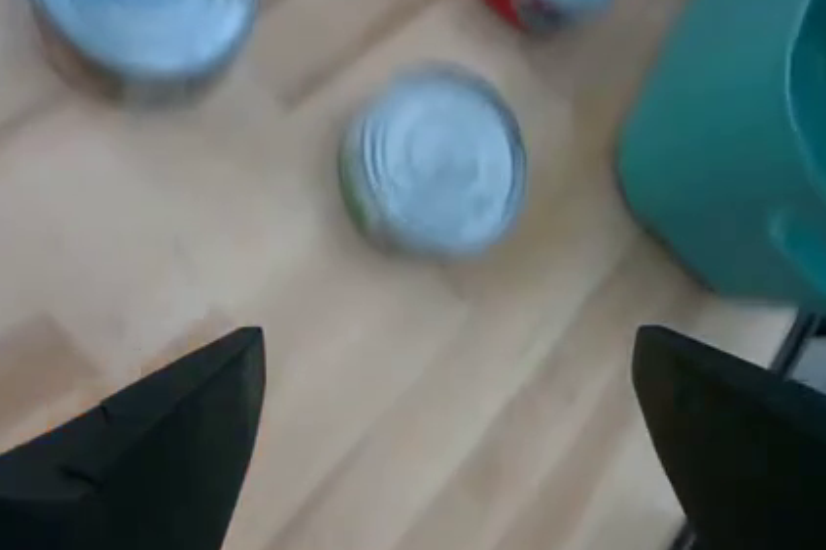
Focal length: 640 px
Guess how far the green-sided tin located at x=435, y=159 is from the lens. Roughly 28.2 cm.
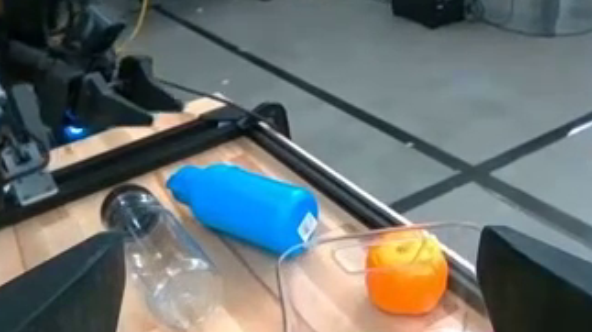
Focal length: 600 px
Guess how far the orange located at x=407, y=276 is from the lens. Roughly 52.2 cm.
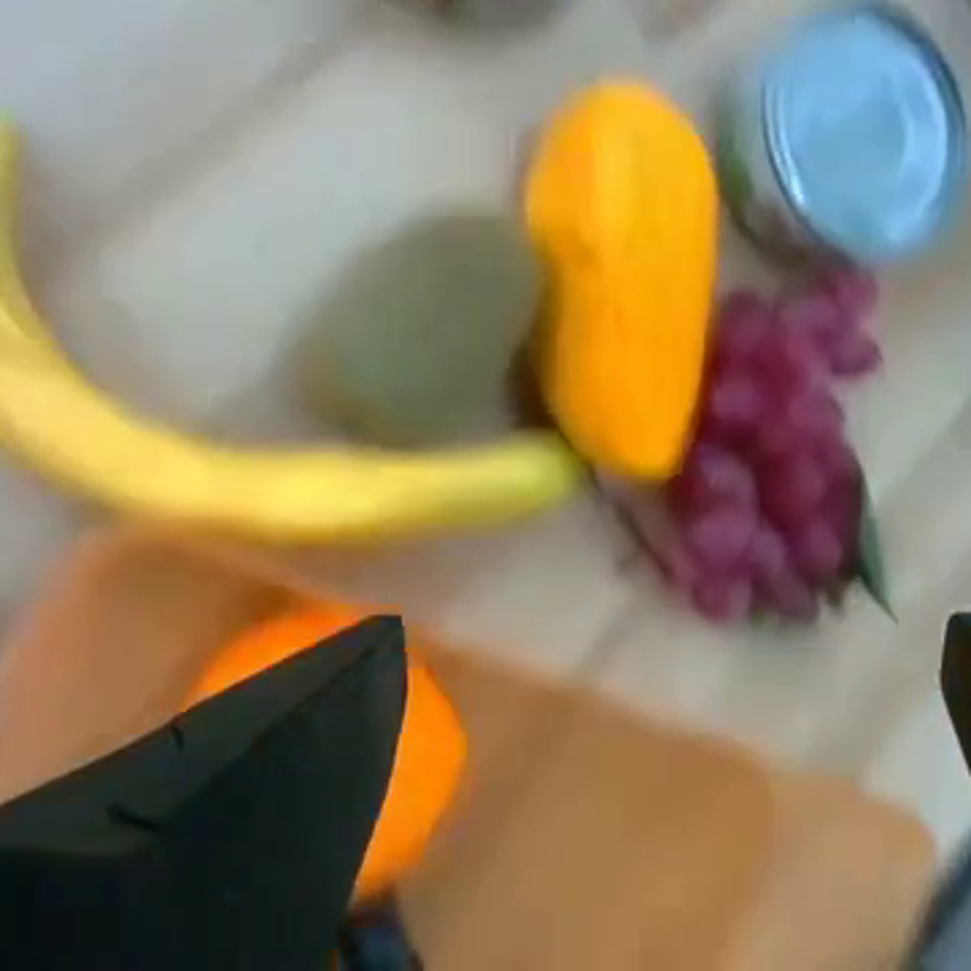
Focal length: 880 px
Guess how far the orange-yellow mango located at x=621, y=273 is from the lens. Roughly 23.3 cm.
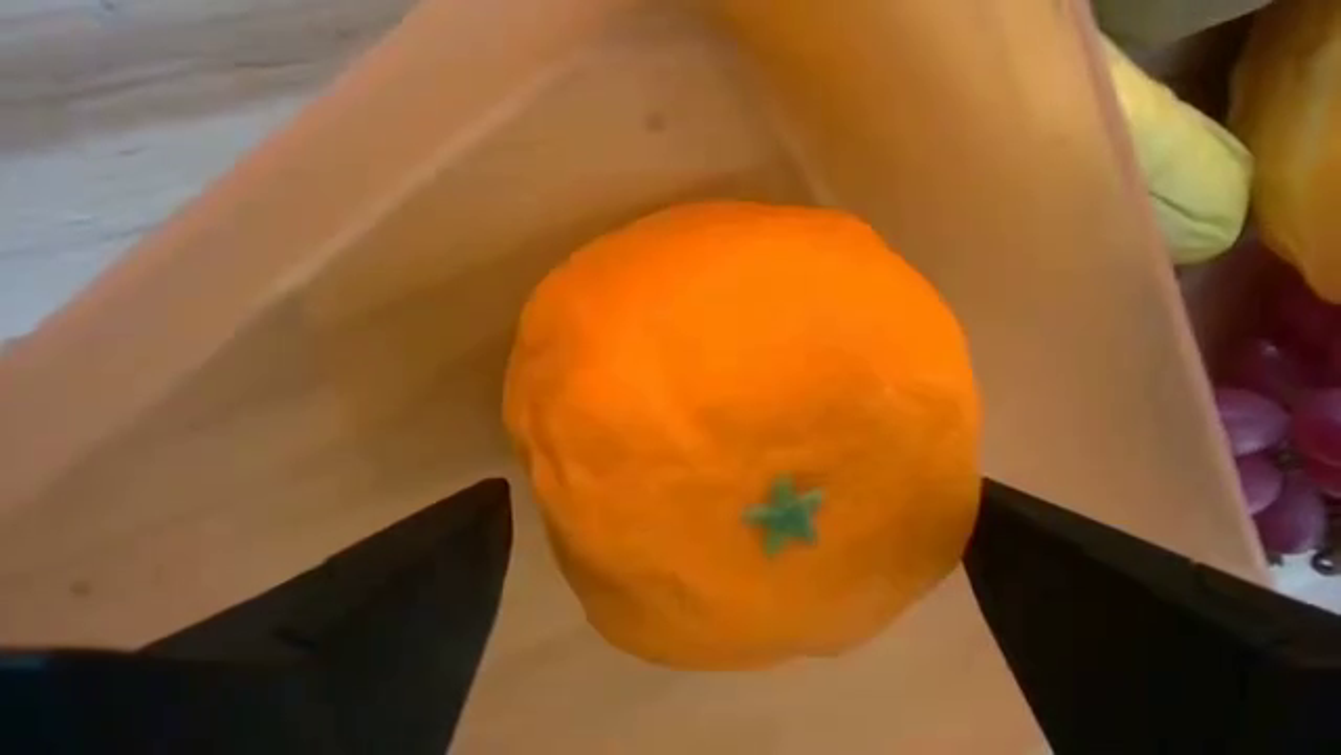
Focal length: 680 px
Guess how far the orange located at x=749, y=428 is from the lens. Roughly 8.1 cm.
